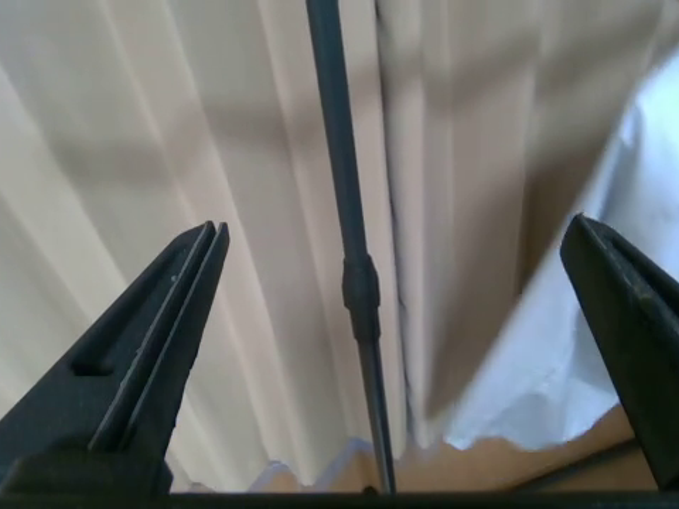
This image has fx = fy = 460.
Q1. Now find how far the surface at (532, 183) is from the surface at (408, 144). Report lengths in centimetres. Leave out the unit.
A1. 24.6

Q2. Now find how far the surface at (379, 123) is from the surface at (512, 44). Report lengths in centimetres. Leave out the unit.
A2. 19.8

Q3. Now find how far the surface at (403, 33) is from the surface at (318, 390). Report lengths in centimetres. Leave out the unit.
A3. 67.8

Q4. how far away is the surface at (408, 144) from the camera in this shot
Report lengths in centimetres. Leave out the unit.
A4. 63.3

